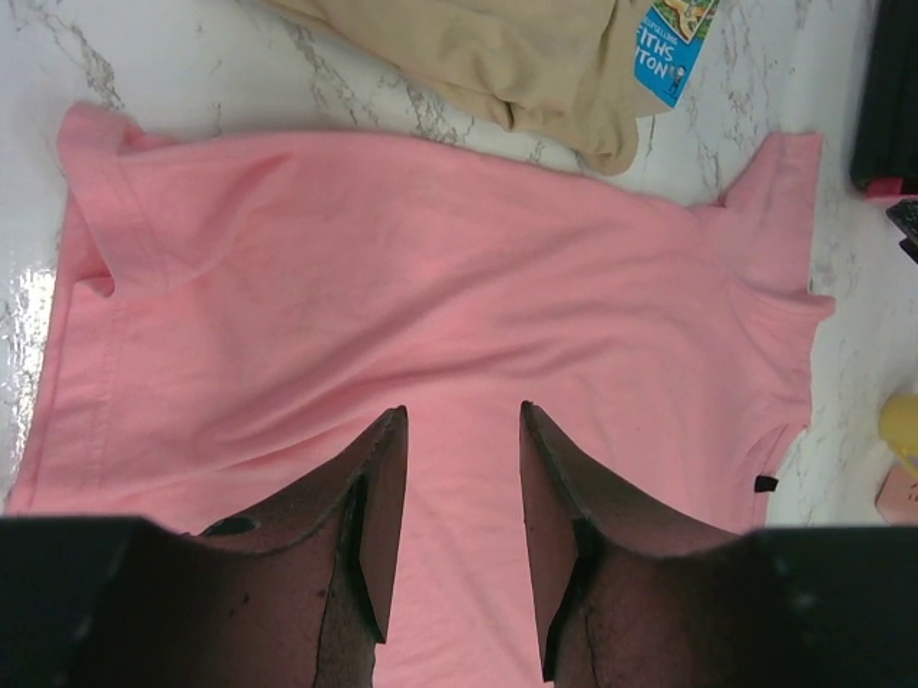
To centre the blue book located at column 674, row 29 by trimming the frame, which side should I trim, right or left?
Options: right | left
left
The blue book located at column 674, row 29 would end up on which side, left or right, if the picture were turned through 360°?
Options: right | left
right
